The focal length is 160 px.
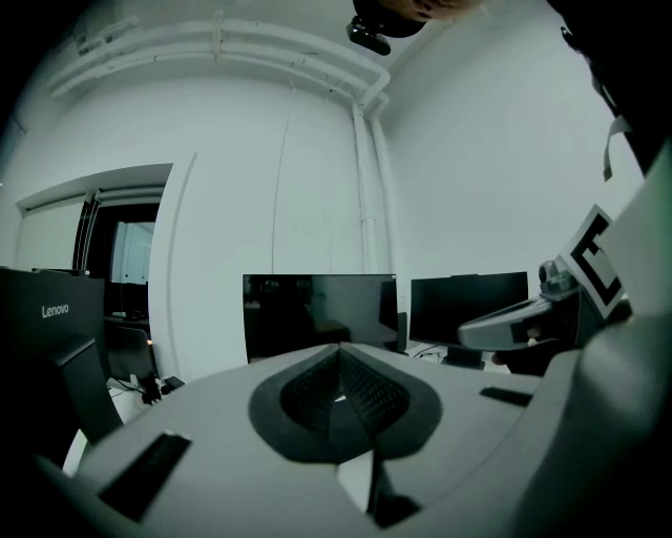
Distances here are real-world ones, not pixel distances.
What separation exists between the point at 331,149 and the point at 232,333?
1.245m

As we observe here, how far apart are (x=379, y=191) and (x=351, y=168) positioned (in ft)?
0.874

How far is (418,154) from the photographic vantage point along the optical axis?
1.032m

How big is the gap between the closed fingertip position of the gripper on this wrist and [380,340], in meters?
0.623

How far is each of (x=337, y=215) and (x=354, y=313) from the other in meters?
0.579

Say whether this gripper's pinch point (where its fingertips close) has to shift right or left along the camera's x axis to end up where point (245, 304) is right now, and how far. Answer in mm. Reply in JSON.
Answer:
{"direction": "left", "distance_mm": 298}

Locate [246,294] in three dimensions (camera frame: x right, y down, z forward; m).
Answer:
(-0.287, 0.083, 0.456)

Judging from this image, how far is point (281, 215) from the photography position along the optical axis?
0.756 m

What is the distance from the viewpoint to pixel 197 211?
1.863ft

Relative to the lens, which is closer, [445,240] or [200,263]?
[200,263]

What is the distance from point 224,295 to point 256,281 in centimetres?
27.3

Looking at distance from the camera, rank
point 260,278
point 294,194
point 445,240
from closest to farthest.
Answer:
1. point 260,278
2. point 294,194
3. point 445,240

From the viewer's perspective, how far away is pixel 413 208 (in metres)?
1.095

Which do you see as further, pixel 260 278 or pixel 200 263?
pixel 200 263

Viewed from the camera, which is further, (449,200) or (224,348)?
(449,200)

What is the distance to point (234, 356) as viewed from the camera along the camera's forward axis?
0.578m

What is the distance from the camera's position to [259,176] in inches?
28.27

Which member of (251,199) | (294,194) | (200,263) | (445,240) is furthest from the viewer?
(445,240)

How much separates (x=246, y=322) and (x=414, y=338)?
78.3 centimetres

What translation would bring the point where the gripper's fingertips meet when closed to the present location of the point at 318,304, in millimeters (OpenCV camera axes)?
(-74, 75, 444)

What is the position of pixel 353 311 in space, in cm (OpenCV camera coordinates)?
(6.3, 17.0, 60.7)

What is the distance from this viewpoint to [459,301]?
1.986ft

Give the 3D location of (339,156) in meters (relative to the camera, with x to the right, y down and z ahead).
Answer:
(0.017, -0.795, 0.979)

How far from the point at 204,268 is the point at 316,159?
2.915 feet

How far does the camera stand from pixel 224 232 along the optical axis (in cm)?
62.2

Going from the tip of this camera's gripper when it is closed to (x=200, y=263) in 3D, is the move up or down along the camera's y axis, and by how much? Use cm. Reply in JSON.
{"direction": "up", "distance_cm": 7.6}

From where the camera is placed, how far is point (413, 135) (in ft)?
3.445
